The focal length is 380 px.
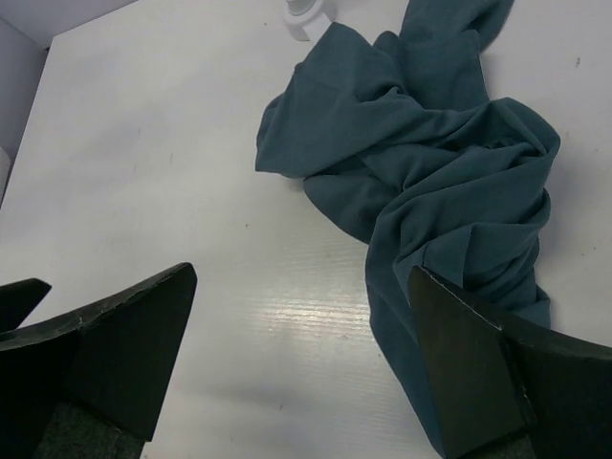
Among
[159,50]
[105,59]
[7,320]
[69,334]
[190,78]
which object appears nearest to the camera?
[69,334]

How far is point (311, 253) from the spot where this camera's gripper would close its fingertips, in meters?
0.209

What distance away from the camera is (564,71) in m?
0.311

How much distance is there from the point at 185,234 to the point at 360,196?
0.773ft

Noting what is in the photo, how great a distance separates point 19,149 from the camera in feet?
2.124

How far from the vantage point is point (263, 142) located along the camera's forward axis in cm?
33.2

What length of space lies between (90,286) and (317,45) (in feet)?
1.315

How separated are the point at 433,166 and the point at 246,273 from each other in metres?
0.215

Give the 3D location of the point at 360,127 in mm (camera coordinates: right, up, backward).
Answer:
(32, 70, -267)

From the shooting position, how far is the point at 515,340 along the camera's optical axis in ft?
0.253

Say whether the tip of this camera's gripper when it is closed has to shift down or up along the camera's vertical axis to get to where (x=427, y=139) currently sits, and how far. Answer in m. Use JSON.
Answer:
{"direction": "up", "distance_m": 0.081}

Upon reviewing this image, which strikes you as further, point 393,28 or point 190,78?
point 190,78

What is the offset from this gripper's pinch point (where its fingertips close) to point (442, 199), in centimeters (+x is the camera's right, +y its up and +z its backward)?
(8.6, 3.6, -8.7)

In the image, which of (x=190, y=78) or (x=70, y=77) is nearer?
(x=190, y=78)

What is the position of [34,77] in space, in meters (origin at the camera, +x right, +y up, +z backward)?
(-0.554, 0.295, -0.735)

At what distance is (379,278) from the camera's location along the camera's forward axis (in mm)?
276

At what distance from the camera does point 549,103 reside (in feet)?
1.010

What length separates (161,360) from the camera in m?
0.119

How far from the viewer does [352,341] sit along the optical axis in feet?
1.044

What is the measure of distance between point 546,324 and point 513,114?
145mm

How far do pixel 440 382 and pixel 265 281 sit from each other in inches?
10.64

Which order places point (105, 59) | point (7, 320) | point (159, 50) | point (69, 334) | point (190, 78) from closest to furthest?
point (69, 334) < point (7, 320) < point (190, 78) < point (159, 50) < point (105, 59)

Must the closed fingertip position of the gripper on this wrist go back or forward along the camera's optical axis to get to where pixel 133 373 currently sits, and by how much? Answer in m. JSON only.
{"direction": "back", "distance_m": 0.048}

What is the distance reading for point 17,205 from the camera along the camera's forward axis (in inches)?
23.56

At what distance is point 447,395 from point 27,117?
886 millimetres

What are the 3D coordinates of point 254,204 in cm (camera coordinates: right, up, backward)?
(-6.4, 2.4, -40.2)

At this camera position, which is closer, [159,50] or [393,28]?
[393,28]
